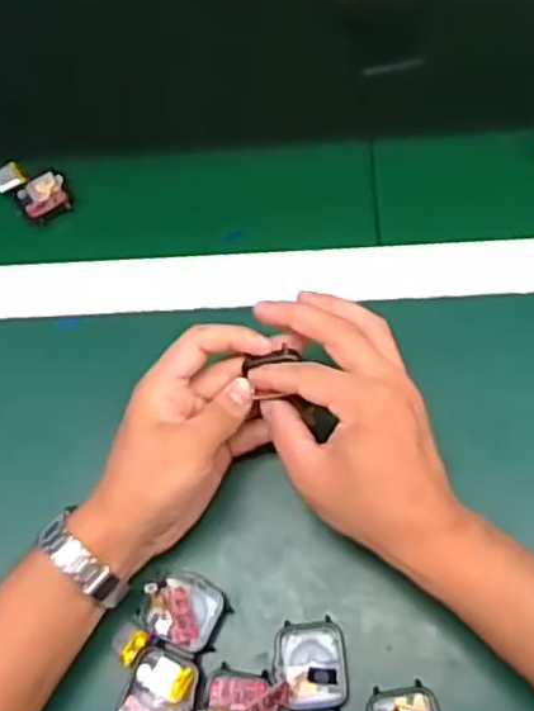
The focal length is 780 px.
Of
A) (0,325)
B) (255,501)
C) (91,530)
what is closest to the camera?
(91,530)

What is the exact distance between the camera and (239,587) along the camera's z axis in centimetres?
45.4

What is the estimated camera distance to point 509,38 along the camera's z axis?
1.11m

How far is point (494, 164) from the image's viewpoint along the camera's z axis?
55.1 centimetres

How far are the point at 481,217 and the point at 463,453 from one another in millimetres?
177

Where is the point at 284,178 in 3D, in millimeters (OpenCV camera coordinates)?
(13, -126, 549)

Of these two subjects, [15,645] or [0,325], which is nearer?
[15,645]

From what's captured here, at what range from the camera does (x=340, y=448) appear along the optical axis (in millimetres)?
392

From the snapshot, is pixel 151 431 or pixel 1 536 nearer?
pixel 151 431

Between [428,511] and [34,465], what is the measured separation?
0.864 feet

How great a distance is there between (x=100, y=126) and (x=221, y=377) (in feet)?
2.36

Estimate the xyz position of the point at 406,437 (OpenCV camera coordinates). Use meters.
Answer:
(0.070, 0.041, 0.391)

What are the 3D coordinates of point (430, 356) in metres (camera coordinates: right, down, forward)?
(0.103, 0.001, 0.489)

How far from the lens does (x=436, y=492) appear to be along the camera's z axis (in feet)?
1.30

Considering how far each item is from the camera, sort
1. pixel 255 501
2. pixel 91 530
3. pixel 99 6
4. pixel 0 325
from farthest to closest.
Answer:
1. pixel 99 6
2. pixel 0 325
3. pixel 255 501
4. pixel 91 530

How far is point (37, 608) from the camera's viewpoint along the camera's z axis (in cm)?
40.7

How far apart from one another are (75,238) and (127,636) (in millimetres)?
286

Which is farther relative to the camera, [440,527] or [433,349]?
[433,349]

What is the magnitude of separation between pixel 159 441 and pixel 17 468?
146 mm

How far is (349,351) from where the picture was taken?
41.3 cm

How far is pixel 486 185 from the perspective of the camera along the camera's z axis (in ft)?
1.80

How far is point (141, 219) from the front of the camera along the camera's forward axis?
56.7 centimetres

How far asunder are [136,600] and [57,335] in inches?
7.45
